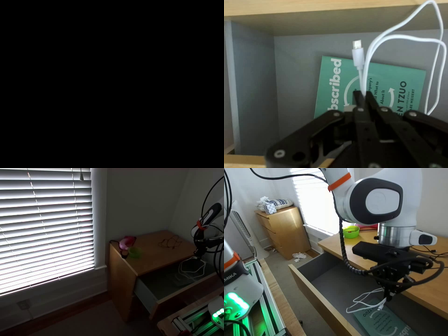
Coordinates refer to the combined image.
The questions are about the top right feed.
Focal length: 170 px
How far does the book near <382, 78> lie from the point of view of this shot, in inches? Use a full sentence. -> The distance from the camera to the book near <382, 78> is 15.1 inches.
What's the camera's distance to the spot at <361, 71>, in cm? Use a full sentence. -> Along the camera's viewing axis, the spot at <361, 71> is 16.8 centimeters out.
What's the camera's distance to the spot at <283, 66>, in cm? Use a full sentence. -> The spot at <283, 66> is at a depth of 42.1 centimeters.
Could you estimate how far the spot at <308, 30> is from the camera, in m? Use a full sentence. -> The spot at <308, 30> appears at a camera distance of 0.353 meters.
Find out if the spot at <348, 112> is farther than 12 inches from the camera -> no
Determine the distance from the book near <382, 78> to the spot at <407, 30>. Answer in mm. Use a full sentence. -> distance from the book near <382, 78> to the spot at <407, 30> is roughly 118 millimeters
